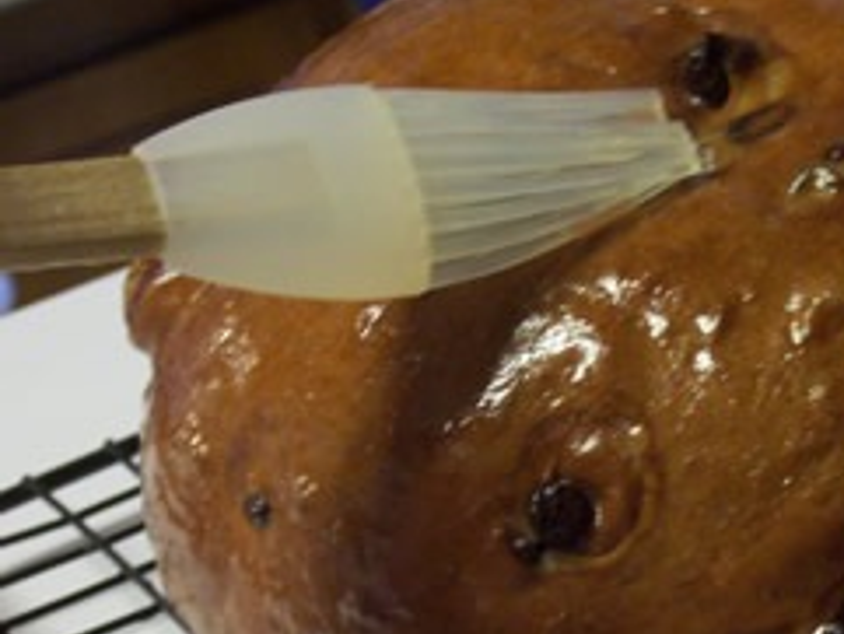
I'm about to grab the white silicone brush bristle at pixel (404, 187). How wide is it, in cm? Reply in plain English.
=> The width of the white silicone brush bristle at pixel (404, 187) is 2.9 centimeters.
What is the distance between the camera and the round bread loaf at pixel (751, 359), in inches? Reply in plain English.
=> The estimated depth of the round bread loaf at pixel (751, 359) from the camera is 22.2 inches.
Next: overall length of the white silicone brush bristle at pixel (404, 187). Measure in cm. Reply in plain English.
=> The actual length of the white silicone brush bristle at pixel (404, 187) is close to 8.0 centimeters.
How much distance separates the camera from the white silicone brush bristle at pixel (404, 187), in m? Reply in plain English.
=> The white silicone brush bristle at pixel (404, 187) appears at a camera distance of 0.542 meters.
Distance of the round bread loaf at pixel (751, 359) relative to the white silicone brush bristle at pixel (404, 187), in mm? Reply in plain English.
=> The distance from the white silicone brush bristle at pixel (404, 187) to the round bread loaf at pixel (751, 359) is 61 millimeters.
